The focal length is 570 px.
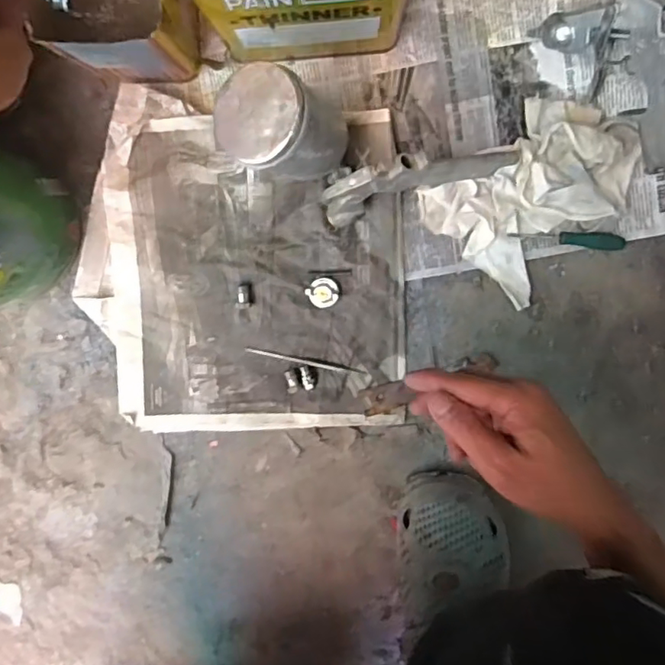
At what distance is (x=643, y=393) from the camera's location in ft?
1.950

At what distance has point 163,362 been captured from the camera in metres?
0.606

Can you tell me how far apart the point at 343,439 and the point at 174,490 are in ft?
0.644

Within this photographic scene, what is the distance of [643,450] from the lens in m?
0.609

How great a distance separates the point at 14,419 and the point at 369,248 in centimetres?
43.7

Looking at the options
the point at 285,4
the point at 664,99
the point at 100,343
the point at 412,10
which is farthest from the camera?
the point at 100,343

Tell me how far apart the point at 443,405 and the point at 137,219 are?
366 mm

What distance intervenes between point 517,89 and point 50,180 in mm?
473

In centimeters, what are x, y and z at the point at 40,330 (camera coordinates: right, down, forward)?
(-31.9, -0.4, 61.3)

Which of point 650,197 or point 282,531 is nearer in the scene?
point 650,197

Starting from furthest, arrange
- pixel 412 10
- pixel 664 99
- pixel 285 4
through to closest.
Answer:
pixel 412 10
pixel 664 99
pixel 285 4

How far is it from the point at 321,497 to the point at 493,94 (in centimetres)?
45.7

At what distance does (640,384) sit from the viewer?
593mm

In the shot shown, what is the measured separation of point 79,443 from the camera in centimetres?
63.9

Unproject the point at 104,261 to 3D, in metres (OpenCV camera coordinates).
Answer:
(-0.236, -0.075, 0.578)

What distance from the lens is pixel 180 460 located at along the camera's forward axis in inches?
24.81

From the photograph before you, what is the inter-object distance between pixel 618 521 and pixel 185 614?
1.629 feet

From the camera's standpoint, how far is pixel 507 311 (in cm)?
58.2

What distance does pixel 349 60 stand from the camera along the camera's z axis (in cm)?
54.9

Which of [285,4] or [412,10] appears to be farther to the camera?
[412,10]

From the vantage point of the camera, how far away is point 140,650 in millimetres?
675

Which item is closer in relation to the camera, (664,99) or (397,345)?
(664,99)

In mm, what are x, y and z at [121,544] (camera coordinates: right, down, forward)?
(-240, 239, 657)
